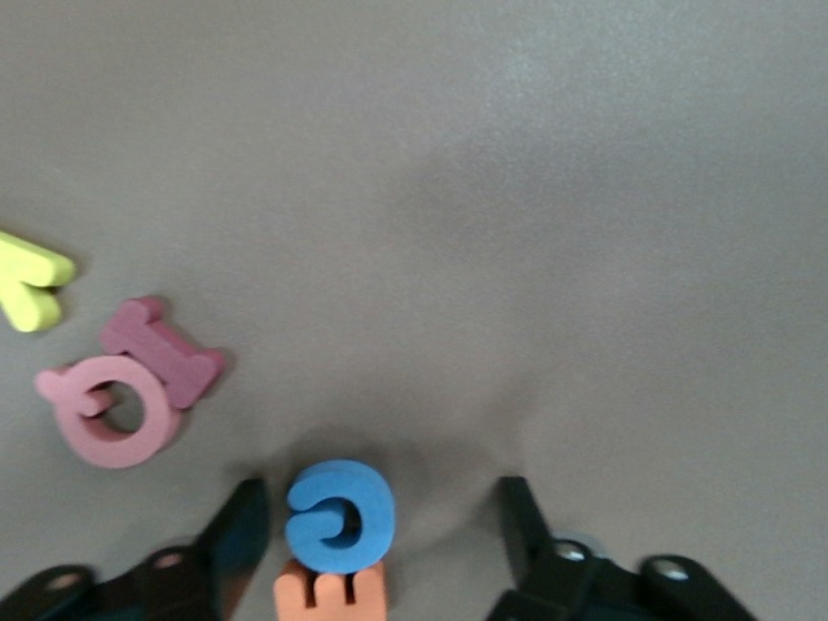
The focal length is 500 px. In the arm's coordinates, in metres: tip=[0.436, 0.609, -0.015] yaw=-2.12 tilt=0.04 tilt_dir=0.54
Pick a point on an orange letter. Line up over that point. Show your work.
Orange letter: at (329, 595)
Spot straight below the gripper: (384, 494)
Offset right in the picture ≈ -0.013 m
Offset up in the picture ≈ -0.017 m
Picture right, in the arm's axes = (cos(yaw), sin(yaw)) = (cos(-2.12), sin(-2.12)) = (-0.522, -0.853)
Picture up, in the arm's axes = (-sin(yaw), cos(yaw)) = (0.853, -0.522)
Move = offset right · picture right + offset up · picture up = -0.013 · (-0.522, -0.853) + (-0.017) · (0.853, -0.522) = (-0.008, 0.020) m
Goal = tip + move = (0.436, 0.609) + (-0.008, 0.020) = (0.428, 0.629) m
Distance to move = √((-0.008)² + 0.020²) = 0.022 m
Already lined up (within 0.02 m)? 0.022 ≥ 0.02, so no
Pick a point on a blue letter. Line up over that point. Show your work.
Blue letter: at (339, 514)
Spot straight below the gripper: (384, 494)
Offset right in the picture ≈ -0.010 m
Offset up in the picture ≈ 0.005 m, ignoring height (the point only appears below the landing spot because of the viewpoint)
Picture right, in the arm's axes = (cos(yaw), sin(yaw)) = (cos(-2.12), sin(-2.12)) = (-0.522, -0.853)
Picture up, in the arm's axes = (-sin(yaw), cos(yaw)) = (0.853, -0.522)
Move = offset right · picture right + offset up · picture up = -0.010 · (-0.522, -0.853) + 0.005 · (0.853, -0.522) = (0.009, 0.006) m
Goal = tip + move = (0.436, 0.609) + (0.009, 0.006) = (0.445, 0.615) m
Distance to move = √(0.009² + 0.006²) = 0.011 m
Already lined up (within 0.02 m)? 0.011 < 0.02, so yes
